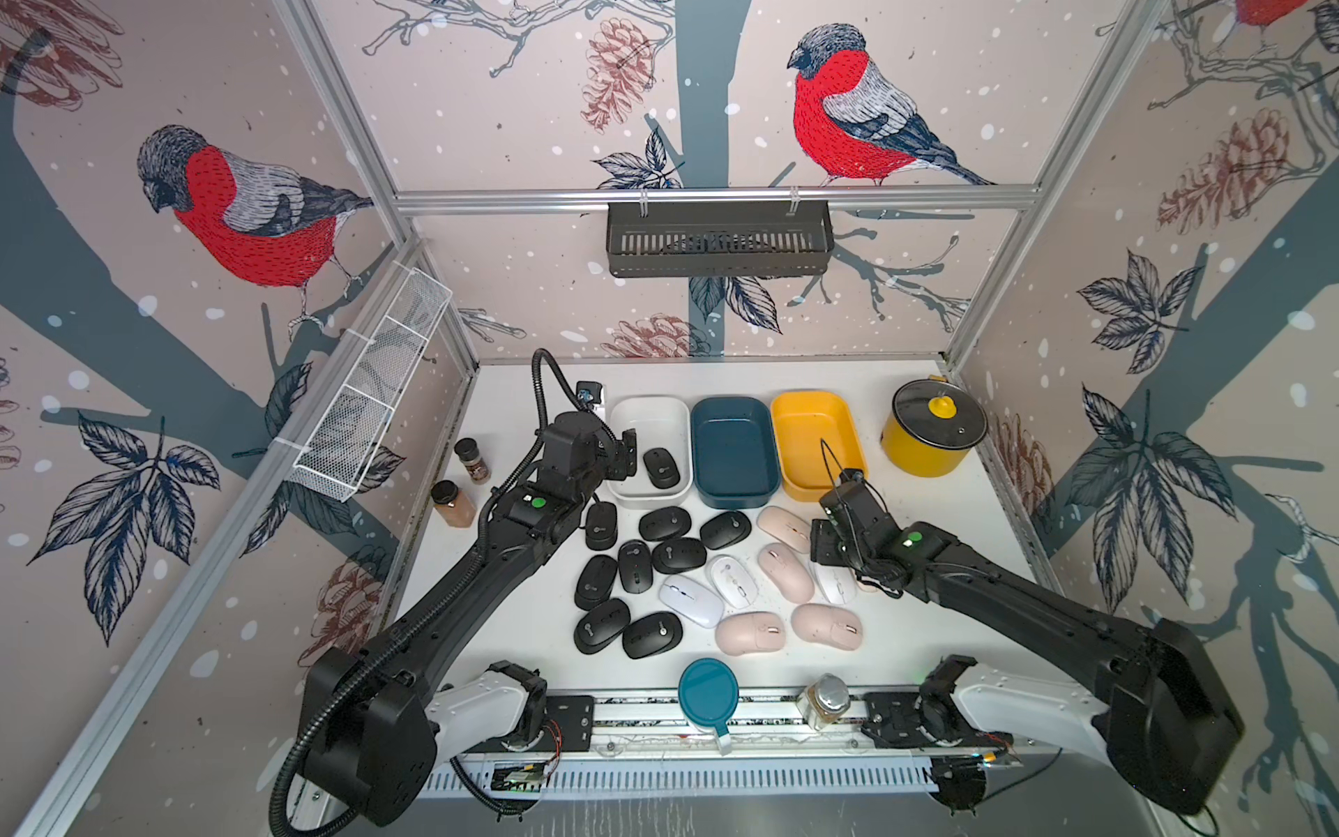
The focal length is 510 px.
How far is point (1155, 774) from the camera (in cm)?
41.4
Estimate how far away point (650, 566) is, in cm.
88.8
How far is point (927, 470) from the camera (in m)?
1.021
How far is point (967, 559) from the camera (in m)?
0.569
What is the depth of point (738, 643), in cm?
81.1
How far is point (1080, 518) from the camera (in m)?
0.860
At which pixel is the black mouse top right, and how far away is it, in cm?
(729, 529), 92.1 cm
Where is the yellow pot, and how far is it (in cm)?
(924, 436), 93.7 cm
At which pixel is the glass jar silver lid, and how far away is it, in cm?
(823, 702), 67.0 cm
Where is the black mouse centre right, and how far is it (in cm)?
(669, 556), 88.9 cm
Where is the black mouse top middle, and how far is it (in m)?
(667, 522), 0.932 m
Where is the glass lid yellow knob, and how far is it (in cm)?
(941, 411), 95.2 cm
